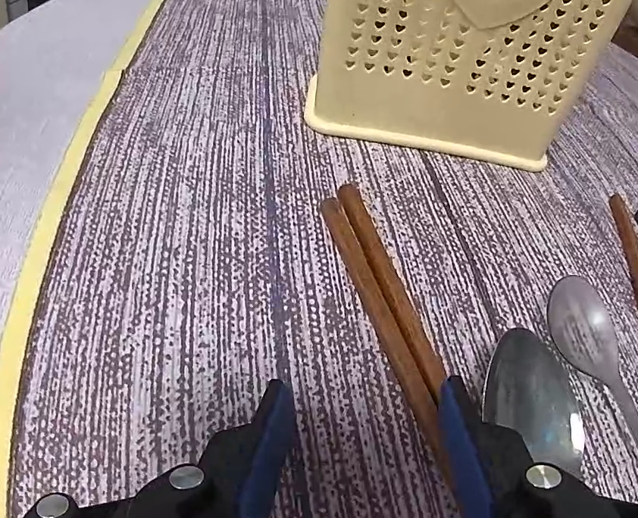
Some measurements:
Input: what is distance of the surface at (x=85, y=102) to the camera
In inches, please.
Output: The camera is 8.7 inches from the surface at (x=85, y=102).
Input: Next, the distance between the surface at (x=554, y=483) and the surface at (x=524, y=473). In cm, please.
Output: Looks like 0.6 centimeters.
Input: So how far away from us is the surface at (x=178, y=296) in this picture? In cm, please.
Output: Depth: 15.0 centimeters.
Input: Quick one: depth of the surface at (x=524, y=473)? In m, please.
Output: Around 0.073 meters.
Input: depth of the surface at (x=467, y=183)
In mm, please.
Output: It's 210 millimeters away.
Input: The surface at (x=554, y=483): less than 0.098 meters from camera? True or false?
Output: True
